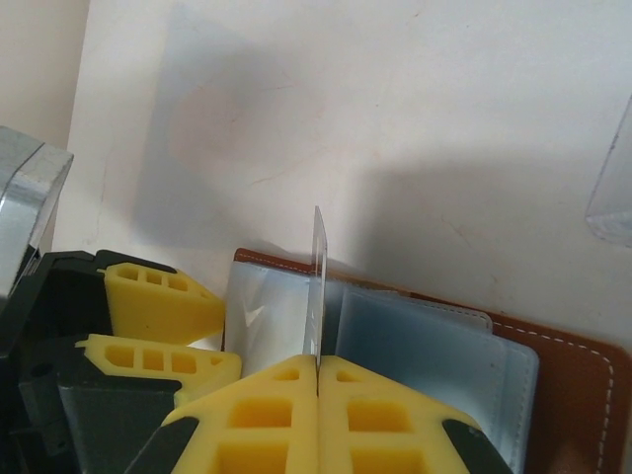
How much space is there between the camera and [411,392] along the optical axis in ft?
0.238

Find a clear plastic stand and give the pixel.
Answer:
(612, 188)

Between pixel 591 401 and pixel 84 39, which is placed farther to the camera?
pixel 84 39

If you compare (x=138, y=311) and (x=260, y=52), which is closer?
(x=138, y=311)

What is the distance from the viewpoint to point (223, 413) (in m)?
0.065

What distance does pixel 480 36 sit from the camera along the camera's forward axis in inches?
4.65

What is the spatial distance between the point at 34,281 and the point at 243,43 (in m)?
0.159

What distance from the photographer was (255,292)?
6.64 inches

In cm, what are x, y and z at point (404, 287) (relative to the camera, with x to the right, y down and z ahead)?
(3.0, 1.7, 13.0)

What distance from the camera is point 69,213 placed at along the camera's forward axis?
1.603 feet

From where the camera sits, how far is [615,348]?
88 mm

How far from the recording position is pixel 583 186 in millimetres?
95

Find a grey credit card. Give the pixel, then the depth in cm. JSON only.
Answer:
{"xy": [318, 286], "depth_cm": 14.0}

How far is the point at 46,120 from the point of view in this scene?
534 mm

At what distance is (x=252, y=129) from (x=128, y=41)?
25.9 cm

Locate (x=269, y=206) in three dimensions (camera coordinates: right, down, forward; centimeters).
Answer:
(-2.2, -1.5, 18.8)

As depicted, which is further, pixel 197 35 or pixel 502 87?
pixel 197 35

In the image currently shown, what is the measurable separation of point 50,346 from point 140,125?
0.241m

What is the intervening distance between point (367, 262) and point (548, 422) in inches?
2.80
